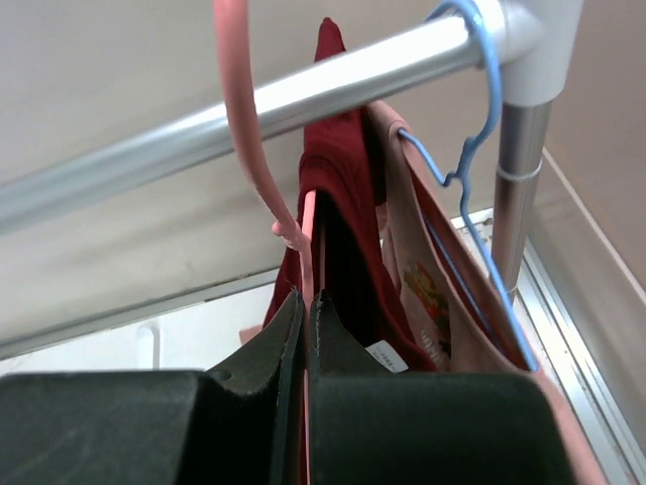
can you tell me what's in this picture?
a black gripper is at a pink hanger near a metal rail, with dark red and pink clothes and a blue hanger beside it.
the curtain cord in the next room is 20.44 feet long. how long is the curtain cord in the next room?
the curtain cord is 20.44 feet long.
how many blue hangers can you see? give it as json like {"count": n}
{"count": 1}
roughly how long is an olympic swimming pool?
50 metres
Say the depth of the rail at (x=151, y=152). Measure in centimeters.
Around 14.6 cm
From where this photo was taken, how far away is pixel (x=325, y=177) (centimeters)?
Around 16.6 cm
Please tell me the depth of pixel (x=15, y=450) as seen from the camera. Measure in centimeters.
Around 3.0 cm
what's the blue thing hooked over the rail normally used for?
hanging up clothes
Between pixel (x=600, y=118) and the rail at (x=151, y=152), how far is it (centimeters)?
Around 42.2 cm
